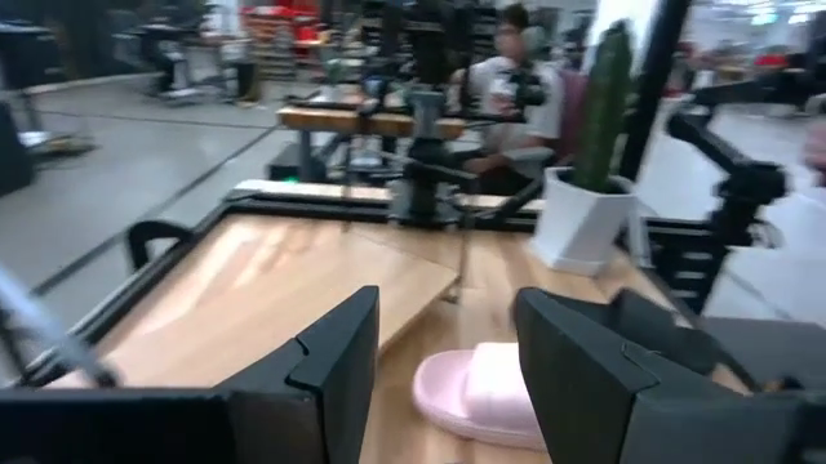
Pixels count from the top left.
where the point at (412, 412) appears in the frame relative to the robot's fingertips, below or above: Below.
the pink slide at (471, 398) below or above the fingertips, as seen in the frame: Below.
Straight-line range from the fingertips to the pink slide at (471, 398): 30.0 centimeters.
